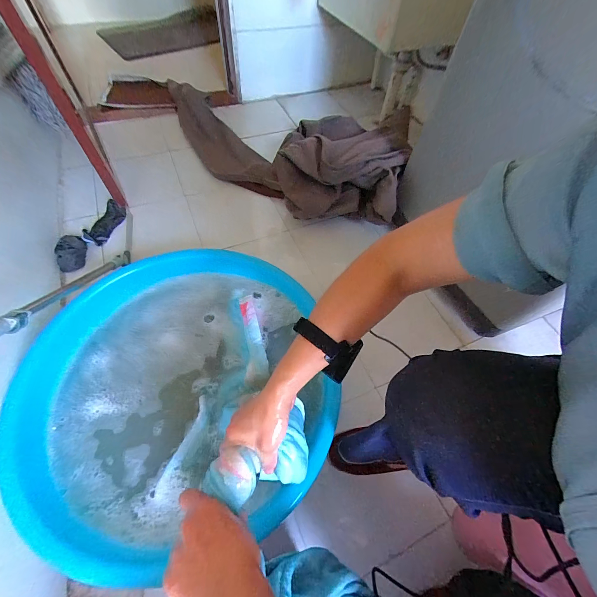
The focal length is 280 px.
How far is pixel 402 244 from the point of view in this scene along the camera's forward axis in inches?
12.43

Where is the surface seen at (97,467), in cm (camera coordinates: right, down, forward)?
(-36.6, 30.8, 51.0)

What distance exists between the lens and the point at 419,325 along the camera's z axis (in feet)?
2.739

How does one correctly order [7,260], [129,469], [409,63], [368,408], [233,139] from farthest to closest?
[409,63]
[233,139]
[7,260]
[368,408]
[129,469]

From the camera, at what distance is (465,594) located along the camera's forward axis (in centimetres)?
47.3

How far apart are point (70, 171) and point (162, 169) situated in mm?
325

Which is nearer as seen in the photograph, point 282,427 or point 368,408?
point 282,427

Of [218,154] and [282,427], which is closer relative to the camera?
[282,427]

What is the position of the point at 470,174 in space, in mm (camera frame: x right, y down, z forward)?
(495, -359, 806)

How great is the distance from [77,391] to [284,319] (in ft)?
1.489

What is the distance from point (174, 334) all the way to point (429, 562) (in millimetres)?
709

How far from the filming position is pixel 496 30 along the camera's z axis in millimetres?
574

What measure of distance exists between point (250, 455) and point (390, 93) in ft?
5.344

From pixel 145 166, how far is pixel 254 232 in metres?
0.478

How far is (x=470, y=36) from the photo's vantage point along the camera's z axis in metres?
0.596

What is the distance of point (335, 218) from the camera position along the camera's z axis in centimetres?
92.4

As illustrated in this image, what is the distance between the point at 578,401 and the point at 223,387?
54.0 cm

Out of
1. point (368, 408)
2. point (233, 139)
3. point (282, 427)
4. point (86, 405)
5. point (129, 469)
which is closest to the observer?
point (282, 427)

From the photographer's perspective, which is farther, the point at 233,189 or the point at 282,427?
the point at 233,189

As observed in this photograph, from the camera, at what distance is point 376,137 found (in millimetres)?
995

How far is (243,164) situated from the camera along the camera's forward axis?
1.142m

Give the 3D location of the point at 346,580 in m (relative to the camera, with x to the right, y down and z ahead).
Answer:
(0.061, 0.362, 0.358)

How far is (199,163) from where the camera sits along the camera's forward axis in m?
1.122
